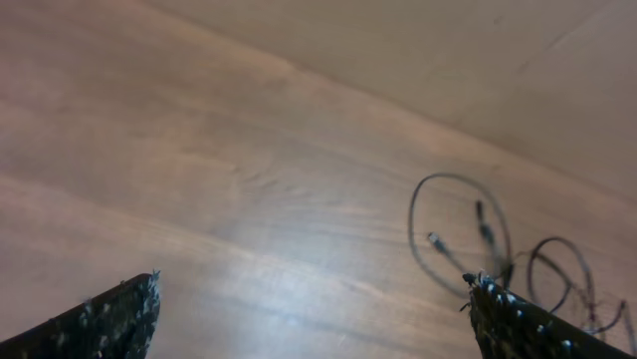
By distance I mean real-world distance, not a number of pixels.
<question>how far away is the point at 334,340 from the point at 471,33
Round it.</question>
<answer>about 52 centimetres</answer>
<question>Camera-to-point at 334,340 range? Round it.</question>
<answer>about 47 centimetres</answer>
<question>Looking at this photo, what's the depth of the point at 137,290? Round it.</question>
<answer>about 8 centimetres</answer>
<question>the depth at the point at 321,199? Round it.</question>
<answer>about 55 centimetres</answer>
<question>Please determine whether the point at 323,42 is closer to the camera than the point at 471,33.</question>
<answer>no</answer>
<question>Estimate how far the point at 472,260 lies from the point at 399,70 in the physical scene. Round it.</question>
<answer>about 38 centimetres</answer>
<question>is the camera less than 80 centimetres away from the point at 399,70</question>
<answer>yes</answer>
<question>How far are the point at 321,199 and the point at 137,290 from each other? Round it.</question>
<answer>about 47 centimetres</answer>
